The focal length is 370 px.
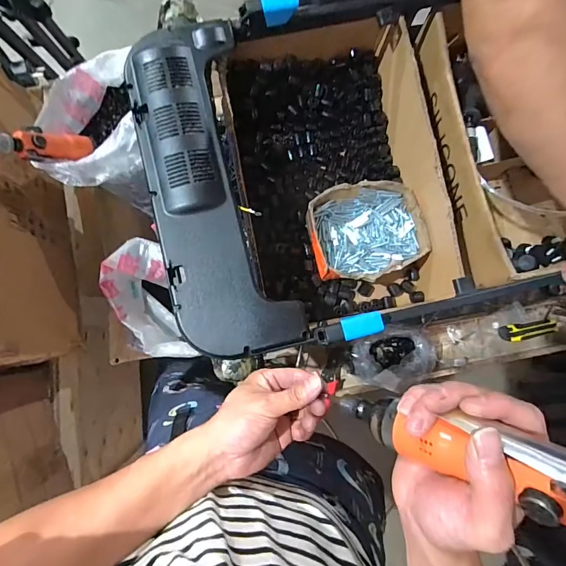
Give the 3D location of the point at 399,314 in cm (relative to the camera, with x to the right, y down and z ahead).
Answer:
(16.4, 4.4, 52.3)

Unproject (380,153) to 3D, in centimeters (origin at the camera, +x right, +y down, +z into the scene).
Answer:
(18.9, -25.2, 72.2)

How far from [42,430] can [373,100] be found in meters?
0.892

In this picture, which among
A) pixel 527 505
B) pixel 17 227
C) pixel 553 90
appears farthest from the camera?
pixel 17 227

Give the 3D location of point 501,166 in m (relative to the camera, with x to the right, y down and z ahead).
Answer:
(0.439, -0.233, 0.747)

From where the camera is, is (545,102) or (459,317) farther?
(459,317)

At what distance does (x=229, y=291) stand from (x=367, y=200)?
1.126 ft

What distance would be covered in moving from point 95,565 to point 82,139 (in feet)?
2.003

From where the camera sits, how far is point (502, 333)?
0.895 metres

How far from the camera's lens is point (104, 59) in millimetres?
639

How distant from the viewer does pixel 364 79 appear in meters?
0.723

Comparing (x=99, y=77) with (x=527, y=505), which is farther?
(x=99, y=77)

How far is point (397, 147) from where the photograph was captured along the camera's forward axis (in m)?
0.708

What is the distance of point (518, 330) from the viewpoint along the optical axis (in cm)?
88.8

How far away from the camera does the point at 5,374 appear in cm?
66.4

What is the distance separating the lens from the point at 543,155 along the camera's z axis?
0.399m

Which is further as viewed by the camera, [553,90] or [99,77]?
[99,77]

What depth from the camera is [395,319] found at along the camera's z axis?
0.521 metres

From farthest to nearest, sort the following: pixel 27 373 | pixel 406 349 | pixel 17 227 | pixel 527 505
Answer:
1. pixel 406 349
2. pixel 27 373
3. pixel 17 227
4. pixel 527 505

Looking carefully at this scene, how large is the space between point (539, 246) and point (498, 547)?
66.8 centimetres

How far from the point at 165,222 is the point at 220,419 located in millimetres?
279

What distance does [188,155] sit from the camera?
50.9 cm

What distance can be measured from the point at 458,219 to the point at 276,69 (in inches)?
17.07
